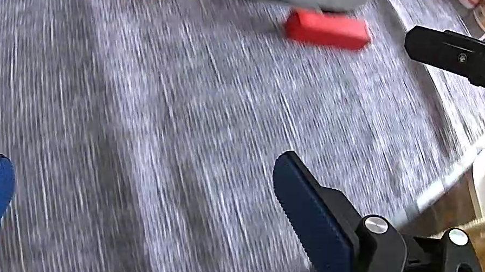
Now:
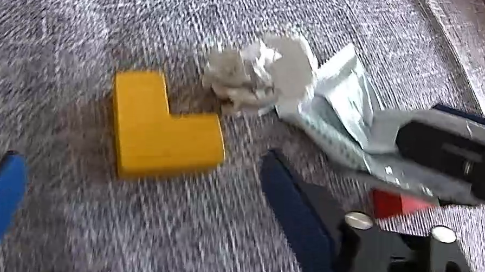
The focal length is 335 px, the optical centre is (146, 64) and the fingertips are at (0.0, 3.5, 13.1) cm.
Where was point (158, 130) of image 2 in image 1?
out of view
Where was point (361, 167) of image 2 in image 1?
out of view
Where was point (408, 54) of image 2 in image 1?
out of view
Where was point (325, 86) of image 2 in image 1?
out of view
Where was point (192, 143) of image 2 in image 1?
out of view
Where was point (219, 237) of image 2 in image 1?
[178, 23]
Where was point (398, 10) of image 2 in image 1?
out of view
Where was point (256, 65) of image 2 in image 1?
out of view
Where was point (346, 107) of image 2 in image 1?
out of view
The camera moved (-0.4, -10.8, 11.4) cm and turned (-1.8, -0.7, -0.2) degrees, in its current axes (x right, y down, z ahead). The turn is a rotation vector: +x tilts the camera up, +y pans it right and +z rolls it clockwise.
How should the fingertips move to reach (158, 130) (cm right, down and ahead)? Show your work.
In image 1: out of view, so can't triangulate
Depth ≈ 12.3 cm
Right of the camera = (x - centre x) · depth / focal length = (158 - 146) · 12.3 / 335 = 0.4 cm
Down from the camera = (y - centre y) · depth / focal length = (130 - 64) · 12.3 / 335 = 2.4 cm
Offset = (right, down, depth) - fingertips = (0.4, 2.4, 12.3) - (0.0, 3.5, 13.1) = (0.4, -1.1, -0.8) cm
Would closing now pinch that exact spot? maybe
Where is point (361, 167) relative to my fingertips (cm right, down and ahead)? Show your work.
In image 1: out of view, so can't triangulate
Depth ≈ 12.5 cm
Right of the camera ≈ 9.9 cm
Down from the camera ≈ 4.7 cm
Offset = (right, down, depth) - fingertips = (9.9, 4.7, 12.5) - (0.0, 3.5, 13.1) = (9.9, 1.2, -0.6) cm
Would closing now pinch that exact spot? no
